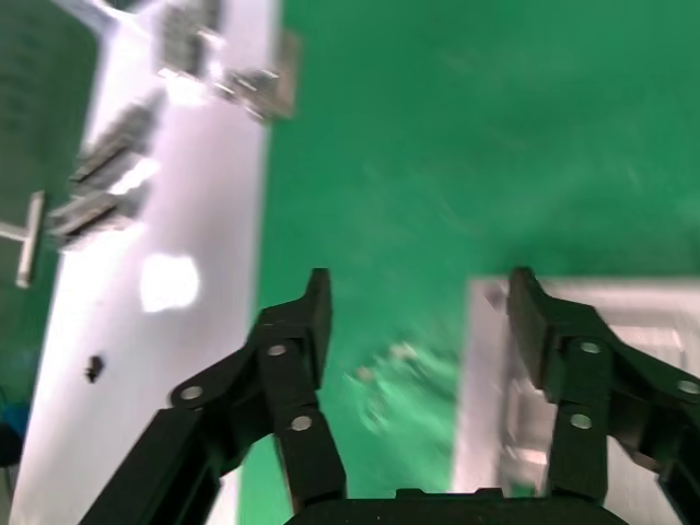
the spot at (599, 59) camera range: 24.0 centimeters.
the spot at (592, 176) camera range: 22.5 centimeters.
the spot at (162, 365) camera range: 52.9 centimeters.
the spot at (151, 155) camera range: 65.1 centimeters.
